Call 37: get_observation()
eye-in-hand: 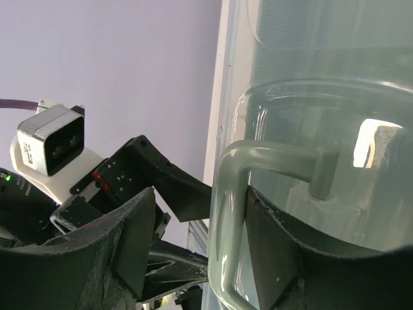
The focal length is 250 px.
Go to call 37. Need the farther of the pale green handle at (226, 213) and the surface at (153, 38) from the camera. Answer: surface at (153, 38)
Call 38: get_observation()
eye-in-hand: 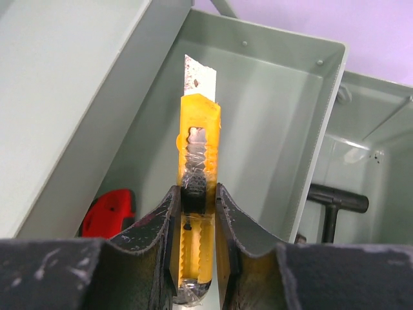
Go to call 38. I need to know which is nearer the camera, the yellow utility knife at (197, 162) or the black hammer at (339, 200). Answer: yellow utility knife
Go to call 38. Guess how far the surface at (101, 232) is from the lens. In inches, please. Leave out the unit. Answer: 7.2
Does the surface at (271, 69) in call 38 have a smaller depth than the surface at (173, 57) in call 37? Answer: yes
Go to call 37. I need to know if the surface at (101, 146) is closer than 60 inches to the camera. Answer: yes
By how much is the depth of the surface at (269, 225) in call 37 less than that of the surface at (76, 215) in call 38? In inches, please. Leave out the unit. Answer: 1.8
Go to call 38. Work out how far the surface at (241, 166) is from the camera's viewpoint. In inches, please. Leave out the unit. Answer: 8.3
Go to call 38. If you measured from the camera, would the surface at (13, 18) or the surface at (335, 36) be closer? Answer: surface at (13, 18)
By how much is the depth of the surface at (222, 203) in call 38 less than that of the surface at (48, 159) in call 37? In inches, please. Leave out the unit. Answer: 2.8
